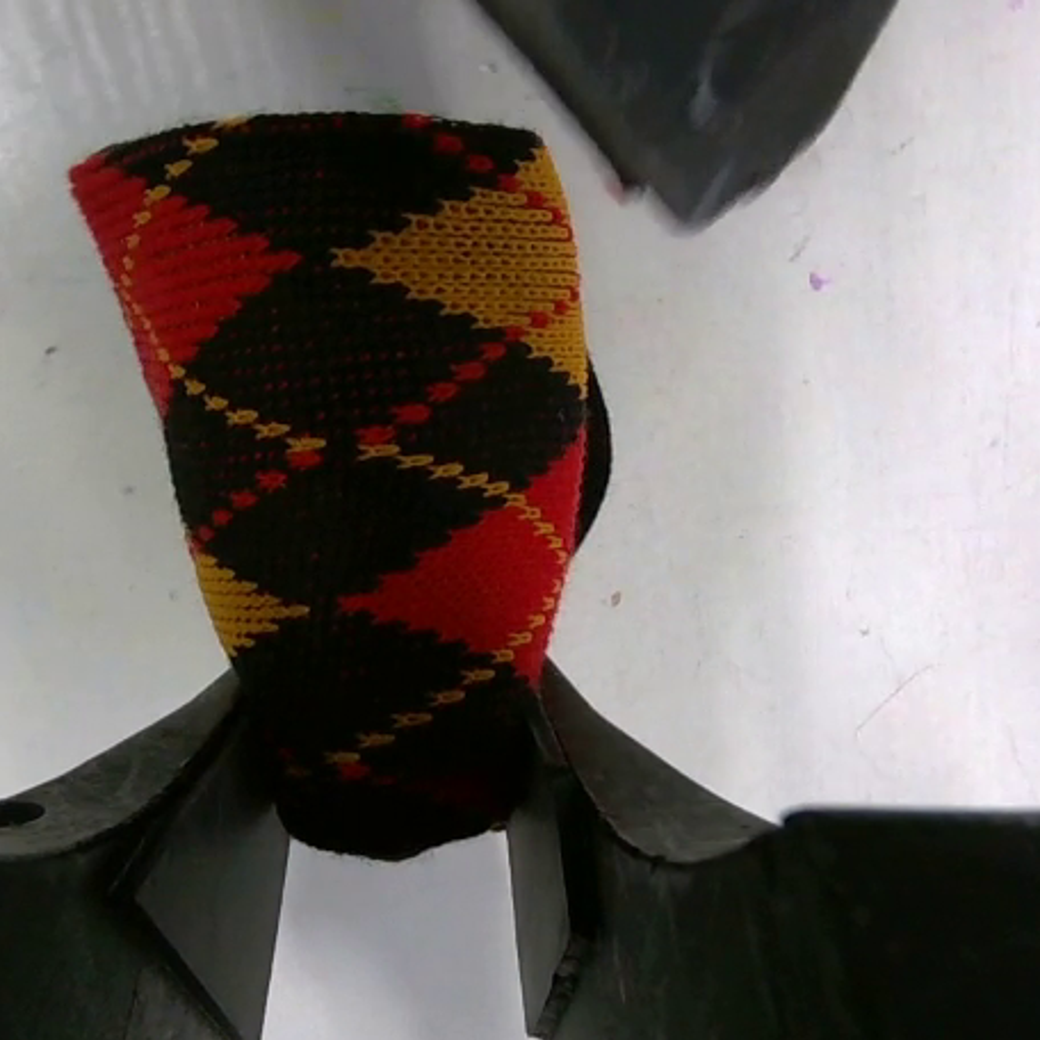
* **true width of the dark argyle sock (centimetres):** 5
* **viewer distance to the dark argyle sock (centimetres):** 9
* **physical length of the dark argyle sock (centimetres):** 8
